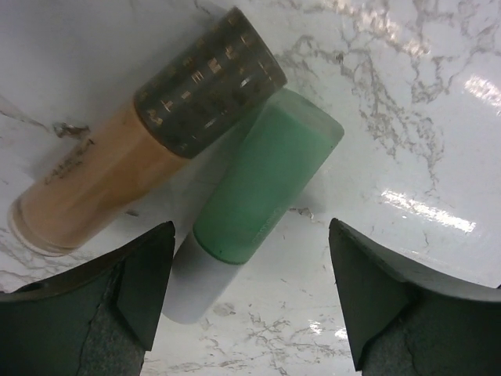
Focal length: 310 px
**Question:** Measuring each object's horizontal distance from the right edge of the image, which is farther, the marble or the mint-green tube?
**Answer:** The mint-green tube

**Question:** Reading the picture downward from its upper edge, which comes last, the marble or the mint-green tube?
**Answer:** The mint-green tube

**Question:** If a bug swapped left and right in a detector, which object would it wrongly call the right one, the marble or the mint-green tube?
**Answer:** The mint-green tube

